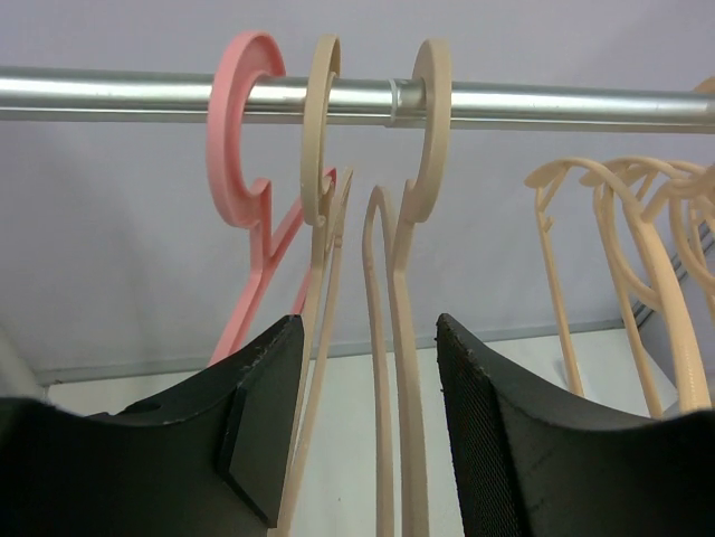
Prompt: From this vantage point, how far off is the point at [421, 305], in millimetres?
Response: ~781 mm

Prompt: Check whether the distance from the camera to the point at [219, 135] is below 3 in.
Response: no

